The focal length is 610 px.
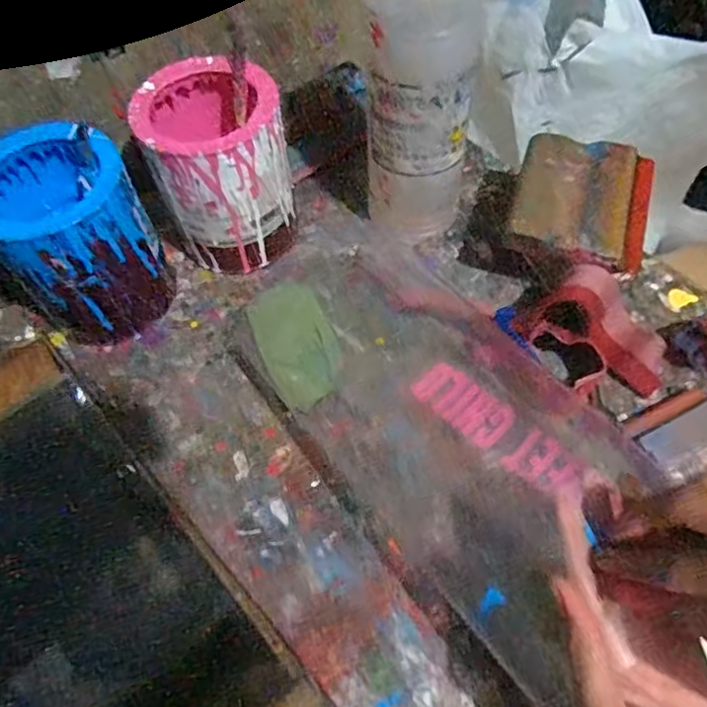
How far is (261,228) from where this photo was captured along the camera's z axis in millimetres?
507

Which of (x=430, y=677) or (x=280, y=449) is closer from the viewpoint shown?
(x=430, y=677)

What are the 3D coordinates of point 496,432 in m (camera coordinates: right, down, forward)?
(0.104, 0.057, 0.446)

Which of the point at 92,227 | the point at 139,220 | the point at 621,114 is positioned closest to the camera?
the point at 92,227

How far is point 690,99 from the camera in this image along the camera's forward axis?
719mm

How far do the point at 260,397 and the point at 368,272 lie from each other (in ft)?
0.480

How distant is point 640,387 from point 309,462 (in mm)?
255

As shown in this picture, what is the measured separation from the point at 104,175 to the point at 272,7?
291mm

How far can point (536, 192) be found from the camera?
484 mm

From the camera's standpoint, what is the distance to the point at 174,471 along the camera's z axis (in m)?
0.449

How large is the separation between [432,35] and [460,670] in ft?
1.333

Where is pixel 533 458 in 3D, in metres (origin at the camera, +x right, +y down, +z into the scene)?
(0.128, 0.075, 0.433)

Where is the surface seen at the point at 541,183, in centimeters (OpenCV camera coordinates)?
(15.1, -13.6, 48.8)

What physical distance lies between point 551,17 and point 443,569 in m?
0.796

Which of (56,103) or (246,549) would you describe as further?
(56,103)

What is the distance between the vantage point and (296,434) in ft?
1.508

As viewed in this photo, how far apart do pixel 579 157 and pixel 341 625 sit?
0.402 metres

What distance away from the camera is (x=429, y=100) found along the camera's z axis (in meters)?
0.430

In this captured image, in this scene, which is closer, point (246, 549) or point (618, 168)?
point (246, 549)

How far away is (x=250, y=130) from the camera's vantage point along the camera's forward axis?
1.441 ft

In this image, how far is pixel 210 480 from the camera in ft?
1.460

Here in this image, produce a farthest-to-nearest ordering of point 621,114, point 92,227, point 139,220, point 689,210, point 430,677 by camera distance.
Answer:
1. point 689,210
2. point 621,114
3. point 139,220
4. point 92,227
5. point 430,677

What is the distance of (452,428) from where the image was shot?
0.453 meters
